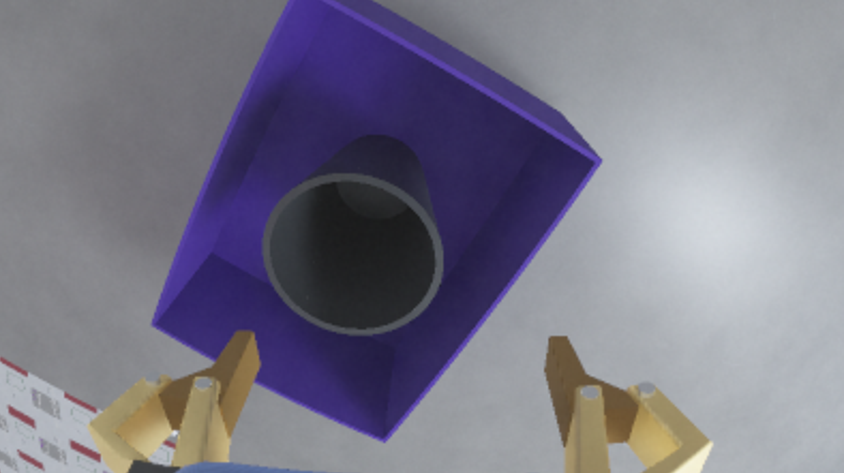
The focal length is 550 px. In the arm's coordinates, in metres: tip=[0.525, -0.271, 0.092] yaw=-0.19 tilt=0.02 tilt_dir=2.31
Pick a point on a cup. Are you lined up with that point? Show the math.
Cup: at (356, 240)
Going straight down, the gripper lands at: (418, 194)
Offset right in the picture: about -0.030 m
Offset up in the picture: about -0.019 m
Picture right, in the arm's axes = (cos(yaw), sin(yaw)) = (cos(-0.19), sin(-0.19)) = (0.982, -0.189)
Picture up, in the arm's axes = (-sin(yaw), cos(yaw)) = (0.189, 0.982)
Move = offset right * picture right + offset up * picture up = -0.030 * (0.982, -0.189) + (-0.019) * (0.189, 0.982) = (-0.033, -0.013) m
Goal = tip + move = (0.525, -0.271) + (-0.033, -0.013) = (0.492, -0.284) m
Distance to move = sqrt((-0.033)^2 + (-0.013)^2) = 0.035 m
Lined up (within 0.02 m)? 0.035 >= 0.02, so no
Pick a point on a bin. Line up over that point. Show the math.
Bin: at (324, 110)
Going straight down, the gripper lands at: (418, 194)
Offset right in the picture: about -0.047 m
Offset up in the picture: about 0.040 m
Picture right, in the arm's axes = (cos(yaw), sin(yaw)) = (cos(-0.19), sin(-0.19)) = (0.982, -0.189)
Picture up, in the arm's axes = (-sin(yaw), cos(yaw)) = (0.189, 0.982)
Move = offset right * picture right + offset up * picture up = -0.047 * (0.982, -0.189) + 0.040 * (0.189, 0.982) = (-0.039, 0.048) m
Goal = tip + move = (0.525, -0.271) + (-0.039, 0.048) = (0.486, -0.223) m
Distance to move = sqrt((-0.039)^2 + 0.048^2) = 0.062 m
Lined up before moving (within 0.02 m)? 0.062 >= 0.02, so no
